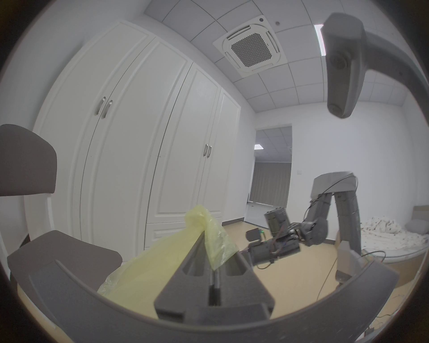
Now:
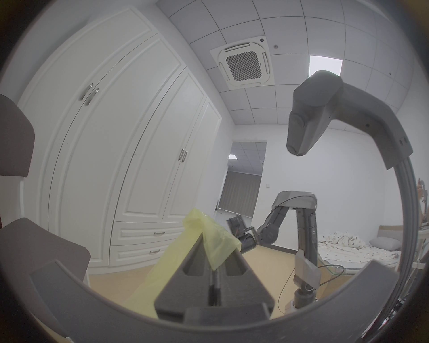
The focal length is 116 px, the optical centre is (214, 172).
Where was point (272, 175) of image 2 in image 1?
[303, 160]
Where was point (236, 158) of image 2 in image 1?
[262, 148]
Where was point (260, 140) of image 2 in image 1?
[284, 125]
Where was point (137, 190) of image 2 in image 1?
[166, 191]
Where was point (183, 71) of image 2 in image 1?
[191, 67]
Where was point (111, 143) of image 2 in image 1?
[134, 149]
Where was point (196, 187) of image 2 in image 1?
[225, 181]
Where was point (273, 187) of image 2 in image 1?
[306, 174]
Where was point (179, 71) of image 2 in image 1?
[187, 68]
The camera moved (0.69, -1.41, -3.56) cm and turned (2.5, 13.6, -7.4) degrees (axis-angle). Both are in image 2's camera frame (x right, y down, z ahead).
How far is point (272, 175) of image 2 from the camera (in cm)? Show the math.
Same point in image 1: (303, 160)
Lens distortion: too large to triangulate
Depth by eye ≈ 243.0 cm
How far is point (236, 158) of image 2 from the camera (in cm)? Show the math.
Same point in image 1: (262, 148)
Lens distortion: small
Without the rotation = (262, 148) rotated by (-2.5, -13.6, 7.4) degrees = (234, 159)
Parallax in x = 234 − 236 = -2 px, too small to triangulate
Depth by eye ≈ 576.3 cm
